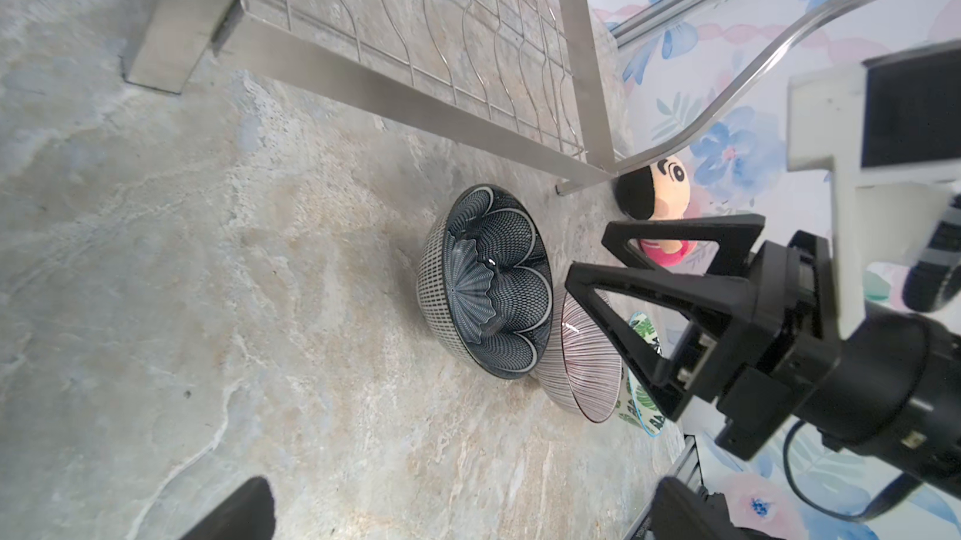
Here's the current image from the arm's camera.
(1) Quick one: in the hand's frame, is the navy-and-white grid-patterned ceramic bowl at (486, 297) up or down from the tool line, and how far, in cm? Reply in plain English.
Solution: The TCP, moving up or down in gripper coordinates to center on the navy-and-white grid-patterned ceramic bowl at (486, 297), needs to go 6.1 centimeters down.
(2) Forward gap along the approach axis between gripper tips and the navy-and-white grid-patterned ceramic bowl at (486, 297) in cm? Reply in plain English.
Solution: Estimated 19.4 centimeters.
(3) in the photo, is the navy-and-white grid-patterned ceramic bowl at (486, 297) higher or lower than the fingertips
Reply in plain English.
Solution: The navy-and-white grid-patterned ceramic bowl at (486, 297) is higher in the photo.
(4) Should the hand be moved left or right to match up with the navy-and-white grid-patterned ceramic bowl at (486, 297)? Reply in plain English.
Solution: It's right for the navy-and-white grid-patterned ceramic bowl at (486, 297).
